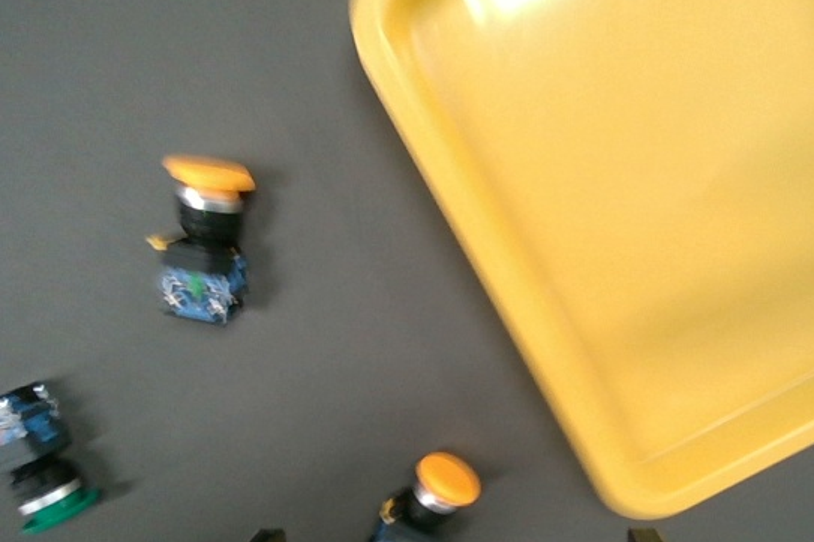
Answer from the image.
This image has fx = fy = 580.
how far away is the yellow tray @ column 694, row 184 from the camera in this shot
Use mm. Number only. 319
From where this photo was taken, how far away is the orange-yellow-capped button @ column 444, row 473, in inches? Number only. 14
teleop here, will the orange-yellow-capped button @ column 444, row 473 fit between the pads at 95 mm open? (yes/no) Yes.
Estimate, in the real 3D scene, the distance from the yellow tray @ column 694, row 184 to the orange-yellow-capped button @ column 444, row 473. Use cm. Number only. 22
